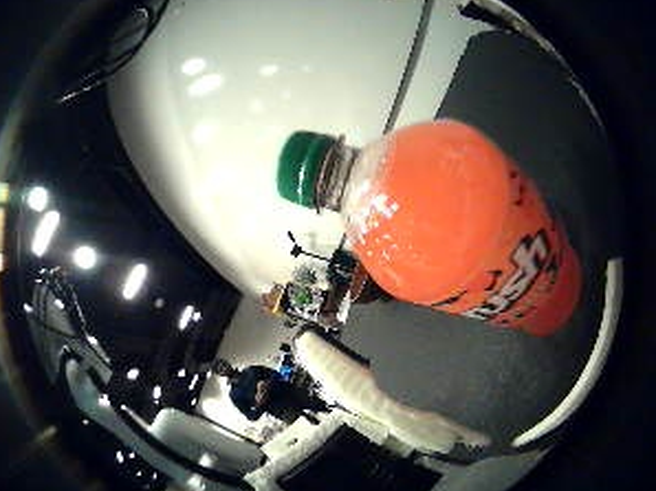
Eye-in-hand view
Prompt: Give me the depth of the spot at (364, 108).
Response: 1.8 feet

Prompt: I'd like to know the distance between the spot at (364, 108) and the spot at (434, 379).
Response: 2.7 feet

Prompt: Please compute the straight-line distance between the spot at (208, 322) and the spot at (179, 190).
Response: 13.6 feet

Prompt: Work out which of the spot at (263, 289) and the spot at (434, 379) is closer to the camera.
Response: the spot at (434, 379)

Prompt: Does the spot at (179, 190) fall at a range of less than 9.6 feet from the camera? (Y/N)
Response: Y

